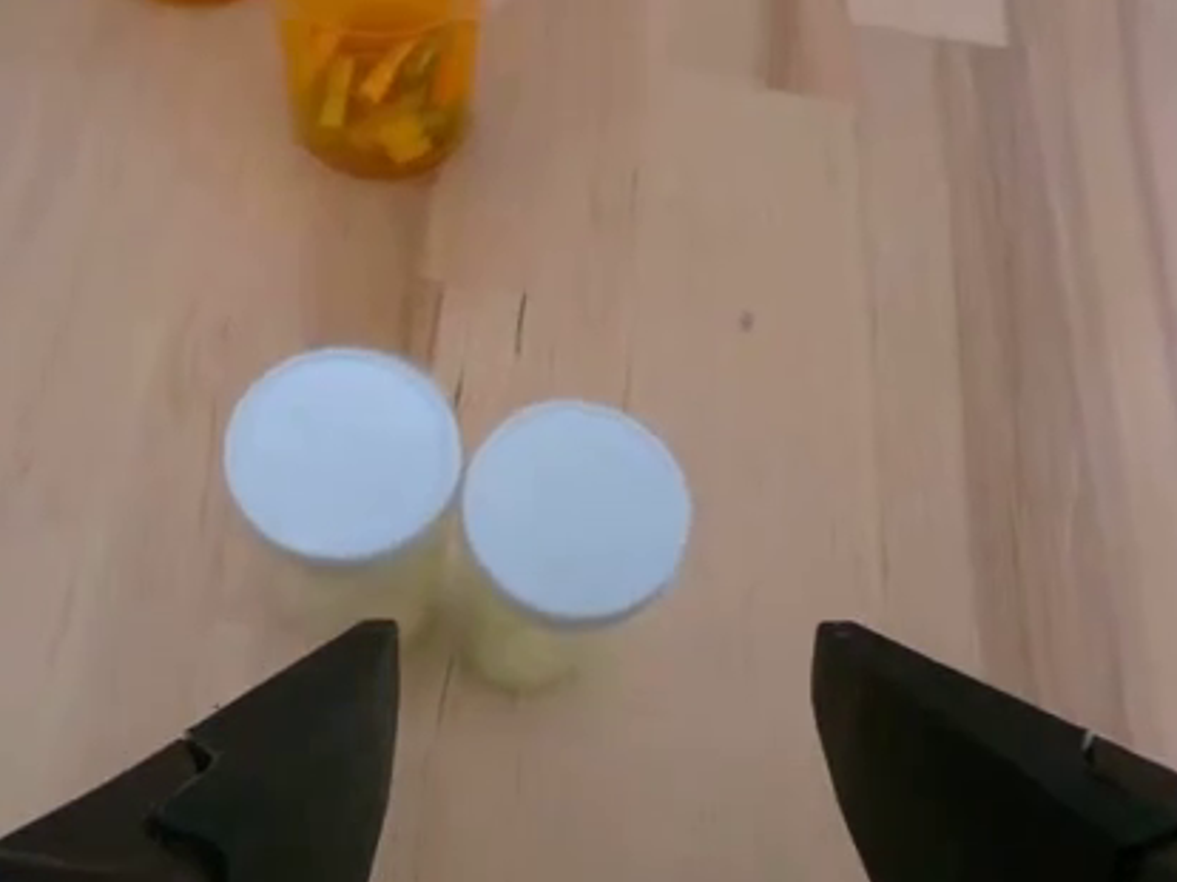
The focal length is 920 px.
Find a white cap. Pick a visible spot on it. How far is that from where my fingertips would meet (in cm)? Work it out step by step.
Where the fingertips would meet: pixel (621, 654), depth ≈ 10.9 cm
White cap: pixel (345, 436), depth ≈ 10.5 cm
Forward = object depth - fingertip depth = 10.5 - 10.9 = -0.4 cm
Right of the fingertips ≈ -3.2 cm
Down from the fingertips ≈ -2.5 cm
Straight-line distance = sqrt(forward^2 + right^2 + down^2) = sqrt((-0.4)^2 + (-3.2)^2 + (-2.5)^2) = 4.1 cm
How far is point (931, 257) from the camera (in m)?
0.201
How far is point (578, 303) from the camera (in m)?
0.187
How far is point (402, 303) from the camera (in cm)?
18.2
